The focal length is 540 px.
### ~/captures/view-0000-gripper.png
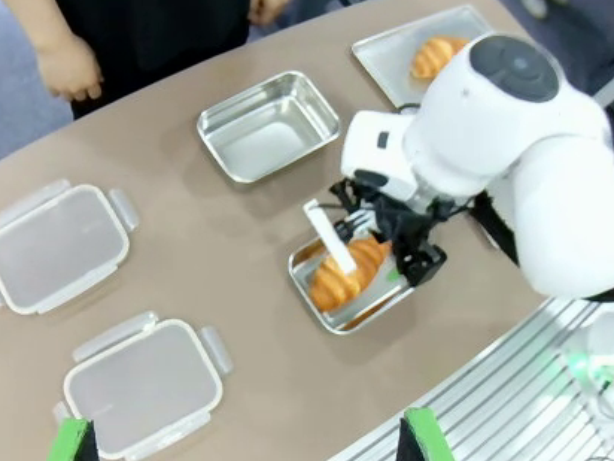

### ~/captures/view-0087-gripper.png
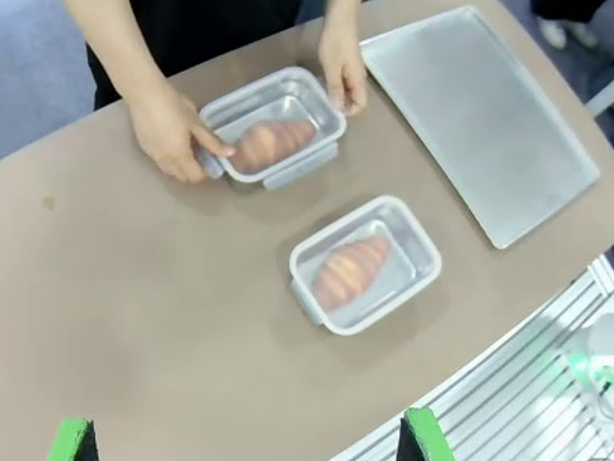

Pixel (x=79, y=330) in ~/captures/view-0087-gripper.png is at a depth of 26 inches.
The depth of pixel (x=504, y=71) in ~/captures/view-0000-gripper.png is 14 inches.
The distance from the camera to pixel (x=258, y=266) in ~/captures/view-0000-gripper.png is 29 inches.
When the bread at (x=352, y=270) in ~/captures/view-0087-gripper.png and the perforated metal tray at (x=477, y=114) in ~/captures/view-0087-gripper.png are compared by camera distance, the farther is the perforated metal tray.
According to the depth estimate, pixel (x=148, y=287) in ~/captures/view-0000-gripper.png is 27 inches from the camera.
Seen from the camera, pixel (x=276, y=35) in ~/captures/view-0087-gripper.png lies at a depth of 34 inches.
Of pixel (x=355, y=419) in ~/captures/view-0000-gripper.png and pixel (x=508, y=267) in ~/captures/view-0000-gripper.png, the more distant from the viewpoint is pixel (x=508, y=267) in ~/captures/view-0000-gripper.png.
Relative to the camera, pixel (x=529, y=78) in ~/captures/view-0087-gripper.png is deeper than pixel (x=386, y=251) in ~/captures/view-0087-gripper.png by 7 inches.
